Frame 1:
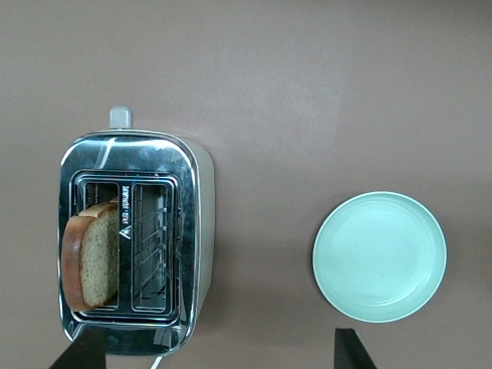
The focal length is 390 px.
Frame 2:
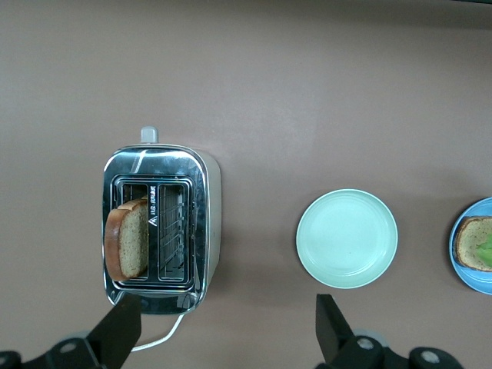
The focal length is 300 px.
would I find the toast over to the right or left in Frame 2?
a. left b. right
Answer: a. left
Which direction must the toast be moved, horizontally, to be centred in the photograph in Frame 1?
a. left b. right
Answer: b. right
